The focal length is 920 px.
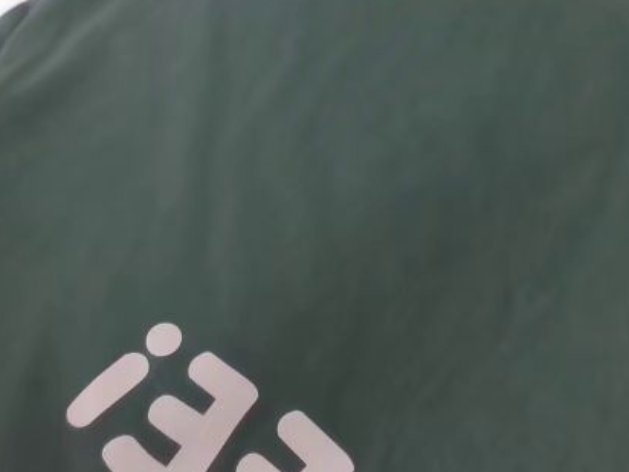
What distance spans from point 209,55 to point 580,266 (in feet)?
0.613

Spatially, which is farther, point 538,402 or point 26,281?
point 26,281

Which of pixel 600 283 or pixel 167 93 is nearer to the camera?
pixel 600 283

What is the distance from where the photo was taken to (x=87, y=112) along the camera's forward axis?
0.410 m

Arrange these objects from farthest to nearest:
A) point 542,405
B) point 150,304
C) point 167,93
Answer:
point 167,93
point 150,304
point 542,405

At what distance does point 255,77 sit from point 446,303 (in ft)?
0.450

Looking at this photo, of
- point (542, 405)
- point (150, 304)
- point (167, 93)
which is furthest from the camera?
point (167, 93)

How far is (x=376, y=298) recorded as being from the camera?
0.340 m

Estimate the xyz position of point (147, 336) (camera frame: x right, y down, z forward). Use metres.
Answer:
(-0.064, 0.038, 0.348)

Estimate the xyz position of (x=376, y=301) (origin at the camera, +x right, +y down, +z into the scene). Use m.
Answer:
(0.023, 0.024, 0.340)

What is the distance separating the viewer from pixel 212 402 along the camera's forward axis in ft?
1.085

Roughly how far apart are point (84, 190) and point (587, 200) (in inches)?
7.96

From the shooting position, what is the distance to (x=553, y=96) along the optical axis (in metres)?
0.372

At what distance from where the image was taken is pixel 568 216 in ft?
1.129

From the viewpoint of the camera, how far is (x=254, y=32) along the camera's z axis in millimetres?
416

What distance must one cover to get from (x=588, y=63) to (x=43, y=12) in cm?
25.2

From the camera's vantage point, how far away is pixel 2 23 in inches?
17.59

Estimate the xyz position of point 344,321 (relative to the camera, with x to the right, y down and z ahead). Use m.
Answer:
(0.011, 0.031, 0.338)

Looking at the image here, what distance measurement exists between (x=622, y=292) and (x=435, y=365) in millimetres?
69

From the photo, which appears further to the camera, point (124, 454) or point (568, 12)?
point (568, 12)

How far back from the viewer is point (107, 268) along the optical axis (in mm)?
368

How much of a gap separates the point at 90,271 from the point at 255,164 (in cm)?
8.0

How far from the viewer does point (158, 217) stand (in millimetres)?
376
